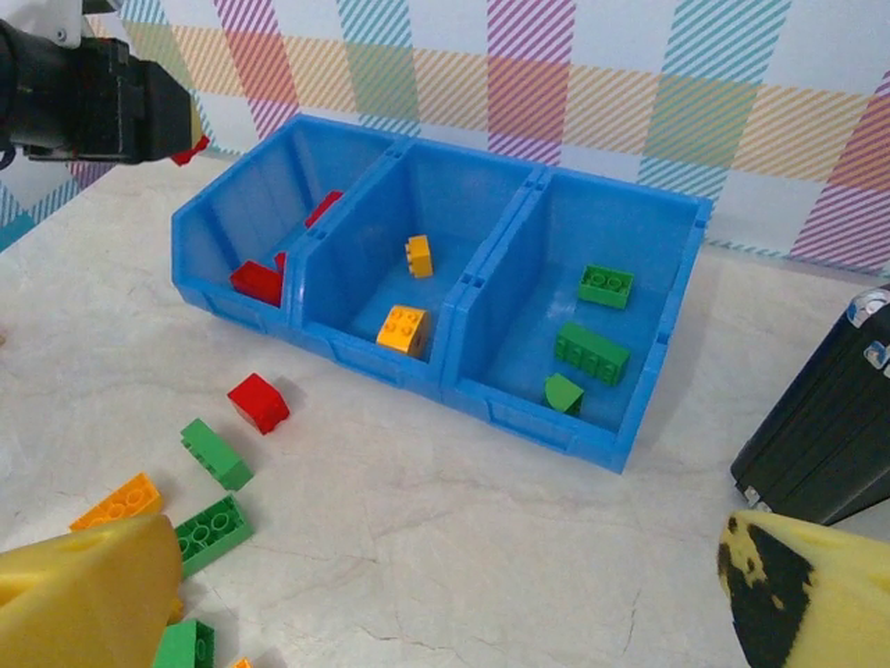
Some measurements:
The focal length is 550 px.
Prompt: Which is farther from the gripper's fingertips, the green lego at 220,528 or the black case at 814,465?
Response: the green lego

Prompt: quick one: does the blue bin at 515,228 have to move left or right to line up with the gripper?
Response: left

Prompt: To drag the blue bin at 515,228 across to the black case at 814,465, does it go up or down in the image?
Response: down

